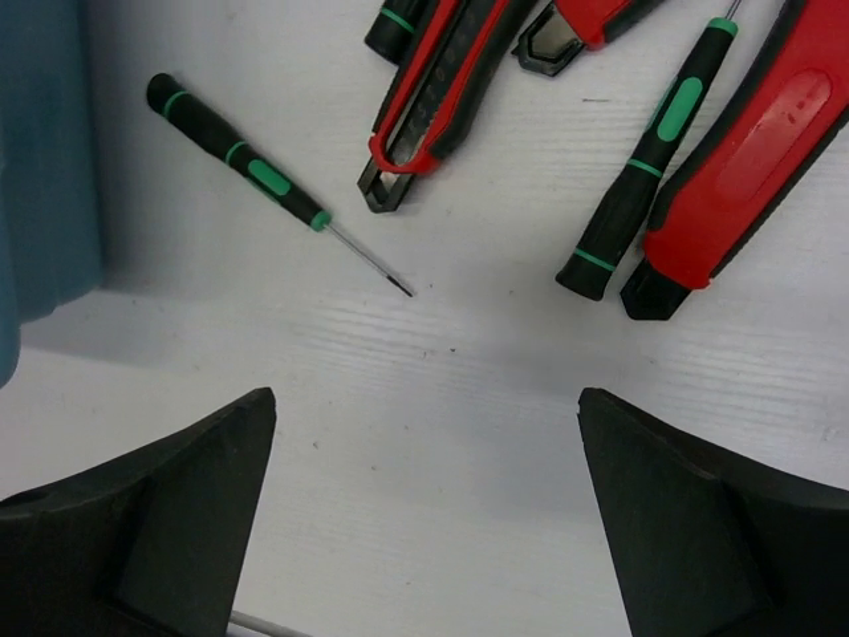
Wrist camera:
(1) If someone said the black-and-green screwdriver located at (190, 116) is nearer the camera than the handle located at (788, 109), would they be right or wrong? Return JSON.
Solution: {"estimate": "wrong"}
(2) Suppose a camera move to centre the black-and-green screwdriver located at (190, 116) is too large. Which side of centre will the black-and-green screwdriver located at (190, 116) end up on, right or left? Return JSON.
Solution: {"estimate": "right"}
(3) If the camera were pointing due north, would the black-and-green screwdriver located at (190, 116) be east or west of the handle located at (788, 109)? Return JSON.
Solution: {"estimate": "west"}
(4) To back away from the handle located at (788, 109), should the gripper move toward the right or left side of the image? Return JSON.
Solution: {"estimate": "left"}
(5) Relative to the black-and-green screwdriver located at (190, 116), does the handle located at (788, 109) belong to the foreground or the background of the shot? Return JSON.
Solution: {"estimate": "the foreground"}
